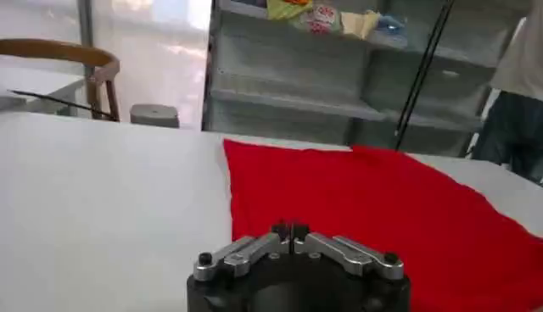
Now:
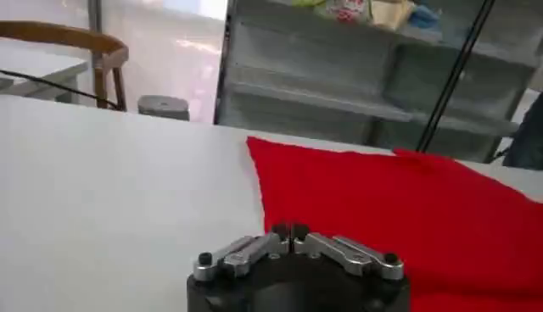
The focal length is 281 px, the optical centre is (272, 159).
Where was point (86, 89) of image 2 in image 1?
[82, 101]
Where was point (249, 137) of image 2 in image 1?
[224, 140]
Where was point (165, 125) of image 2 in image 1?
[155, 132]
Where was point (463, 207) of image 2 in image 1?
[397, 190]
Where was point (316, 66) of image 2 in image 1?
[296, 72]
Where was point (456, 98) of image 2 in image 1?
[425, 98]
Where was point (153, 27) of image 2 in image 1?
[141, 40]
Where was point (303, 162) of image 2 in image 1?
[269, 158]
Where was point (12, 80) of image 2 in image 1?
[24, 99]
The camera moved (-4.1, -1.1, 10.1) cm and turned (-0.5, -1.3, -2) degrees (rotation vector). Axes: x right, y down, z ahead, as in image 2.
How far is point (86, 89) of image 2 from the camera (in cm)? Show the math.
Same point in image 1: (82, 101)
Lens distortion: small
With the camera's turn undone = (82, 101) rotated by (0.5, 1.3, 2) degrees = (93, 93)
Disparity in x = 93 − 86 = 7 px, too small to triangulate
Depth by eye ≈ 159.4 cm
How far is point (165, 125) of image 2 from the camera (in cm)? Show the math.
Same point in image 1: (155, 132)
Lens distortion: small
With the camera's turn undone = (155, 132) rotated by (0.5, 1.3, 2) degrees = (163, 126)
Disparity in x = 163 − 165 = -2 px, too small to triangulate
Depth by eye ≈ 46.6 cm
